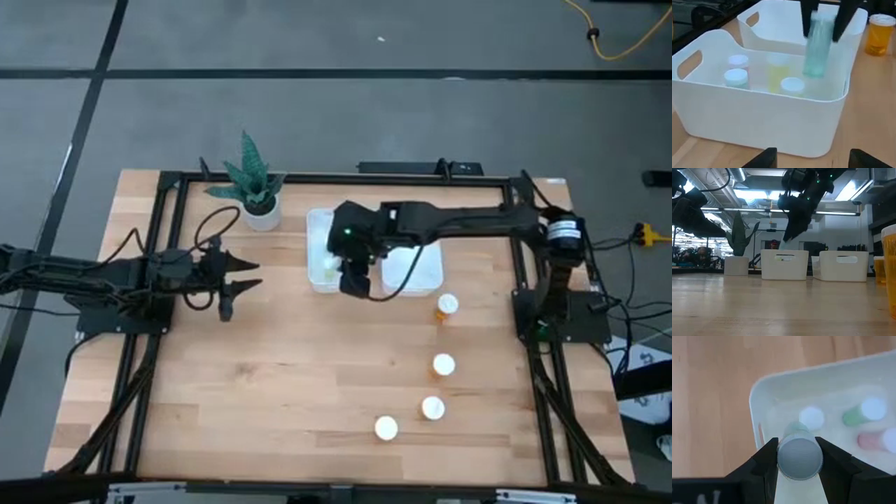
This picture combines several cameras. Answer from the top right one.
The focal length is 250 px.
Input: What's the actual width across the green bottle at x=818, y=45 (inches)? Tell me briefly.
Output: Measured across, the green bottle at x=818, y=45 comes to 0.9 inches.
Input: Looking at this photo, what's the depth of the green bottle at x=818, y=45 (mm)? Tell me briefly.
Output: In camera coordinates, the green bottle at x=818, y=45 has a depth of 250 millimeters.
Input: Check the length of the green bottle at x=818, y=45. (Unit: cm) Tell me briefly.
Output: The actual length of the green bottle at x=818, y=45 is close to 6.4 centimeters.
